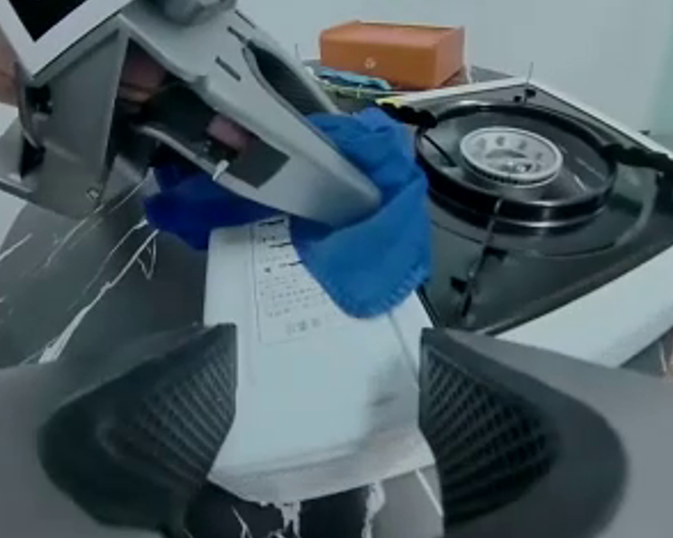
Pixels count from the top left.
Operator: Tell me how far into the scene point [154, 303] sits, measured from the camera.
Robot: 10 inches
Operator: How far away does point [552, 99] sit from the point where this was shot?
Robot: 10 inches
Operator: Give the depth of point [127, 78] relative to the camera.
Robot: 4 inches
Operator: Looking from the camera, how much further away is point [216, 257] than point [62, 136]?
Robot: 3 inches
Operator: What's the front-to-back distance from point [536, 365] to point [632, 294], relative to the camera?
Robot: 3 inches
